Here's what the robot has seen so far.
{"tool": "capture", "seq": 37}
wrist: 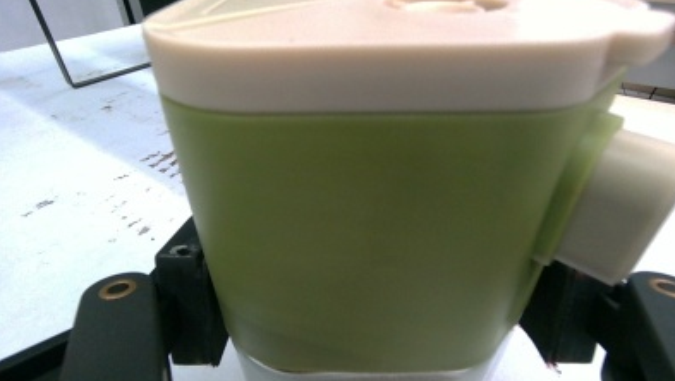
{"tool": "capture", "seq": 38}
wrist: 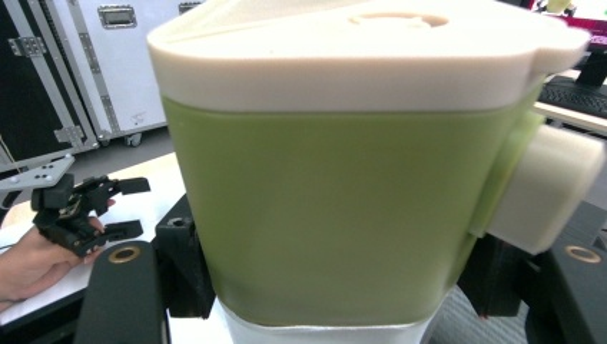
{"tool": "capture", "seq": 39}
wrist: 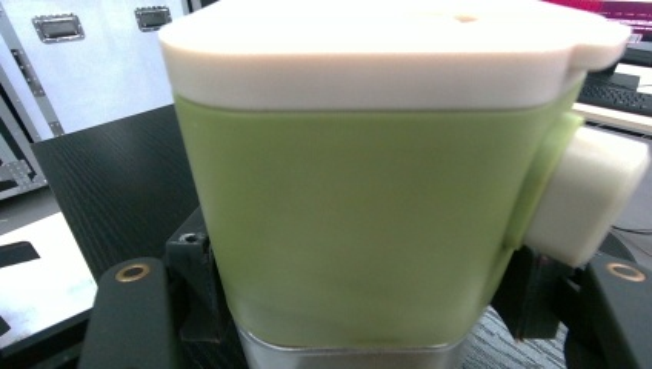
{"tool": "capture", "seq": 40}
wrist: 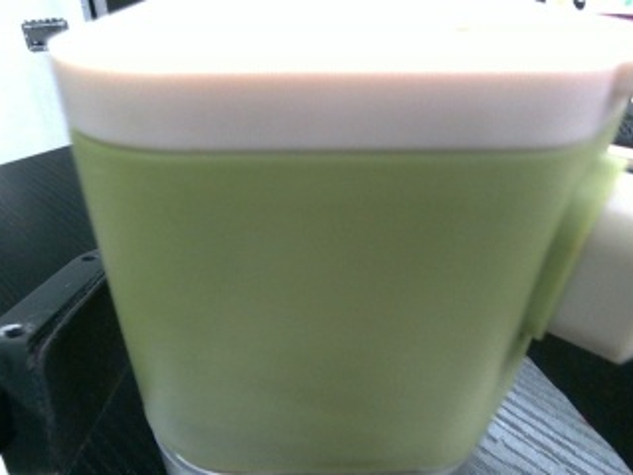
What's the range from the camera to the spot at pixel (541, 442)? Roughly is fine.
14 centimeters.
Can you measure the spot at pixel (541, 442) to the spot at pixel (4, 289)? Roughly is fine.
23 centimeters.
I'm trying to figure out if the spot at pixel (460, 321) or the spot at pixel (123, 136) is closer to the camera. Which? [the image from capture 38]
The spot at pixel (460, 321).
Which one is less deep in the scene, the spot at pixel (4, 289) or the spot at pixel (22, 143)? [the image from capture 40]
The spot at pixel (4, 289).
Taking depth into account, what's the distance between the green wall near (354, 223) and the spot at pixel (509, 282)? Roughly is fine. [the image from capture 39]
5 centimeters.
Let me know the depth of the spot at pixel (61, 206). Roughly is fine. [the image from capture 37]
22 centimeters.
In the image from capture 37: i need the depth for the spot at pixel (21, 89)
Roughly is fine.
37 centimeters.
